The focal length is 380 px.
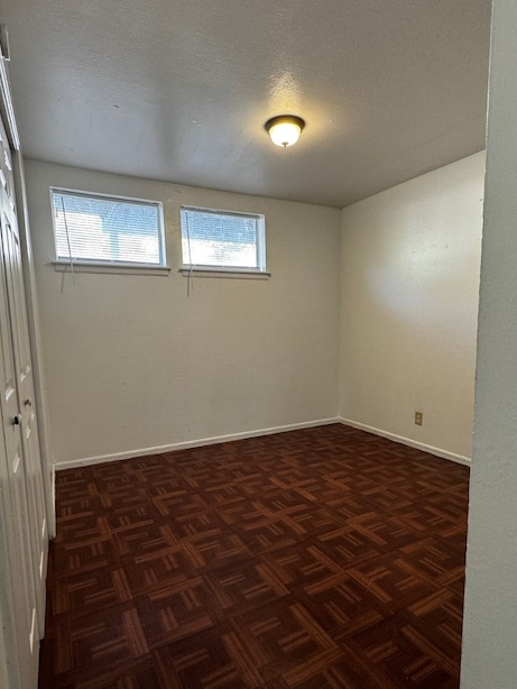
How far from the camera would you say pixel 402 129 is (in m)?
2.59

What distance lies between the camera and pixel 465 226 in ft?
10.1

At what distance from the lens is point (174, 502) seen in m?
2.49

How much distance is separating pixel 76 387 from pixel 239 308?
5.40 feet

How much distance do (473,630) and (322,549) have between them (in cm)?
139

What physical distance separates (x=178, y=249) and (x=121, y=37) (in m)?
1.83

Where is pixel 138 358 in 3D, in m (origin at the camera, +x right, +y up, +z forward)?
(-1.07, -0.14, 3.34)

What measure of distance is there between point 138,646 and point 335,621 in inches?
30.6

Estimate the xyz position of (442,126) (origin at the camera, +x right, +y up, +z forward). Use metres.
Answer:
(1.19, 1.39, 2.57)

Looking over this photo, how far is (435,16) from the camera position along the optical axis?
166 centimetres

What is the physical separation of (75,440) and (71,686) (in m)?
2.13

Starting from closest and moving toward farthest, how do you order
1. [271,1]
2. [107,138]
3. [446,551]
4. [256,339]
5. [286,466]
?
[271,1] → [446,551] → [107,138] → [286,466] → [256,339]

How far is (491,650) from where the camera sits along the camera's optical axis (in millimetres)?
636

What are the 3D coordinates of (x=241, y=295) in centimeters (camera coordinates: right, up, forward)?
(-17, 46, 378)

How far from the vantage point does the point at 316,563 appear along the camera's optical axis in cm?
181

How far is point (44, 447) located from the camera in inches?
80.3

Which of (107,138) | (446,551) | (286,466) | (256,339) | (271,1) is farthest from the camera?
(256,339)

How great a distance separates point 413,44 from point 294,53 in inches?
21.1

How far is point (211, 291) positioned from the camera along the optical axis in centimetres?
364

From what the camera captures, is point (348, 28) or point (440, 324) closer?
point (348, 28)

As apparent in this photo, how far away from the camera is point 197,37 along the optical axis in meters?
1.74

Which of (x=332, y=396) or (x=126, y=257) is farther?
(x=332, y=396)

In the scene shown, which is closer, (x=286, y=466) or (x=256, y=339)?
(x=286, y=466)
